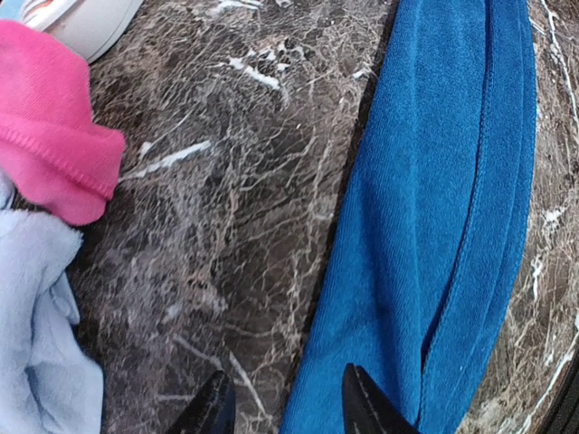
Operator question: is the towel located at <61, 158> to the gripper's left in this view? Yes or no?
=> Yes
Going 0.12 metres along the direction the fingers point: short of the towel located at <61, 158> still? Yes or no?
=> No
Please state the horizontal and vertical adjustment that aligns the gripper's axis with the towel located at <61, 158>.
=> Left: 0.108 metres, up: 0.064 metres
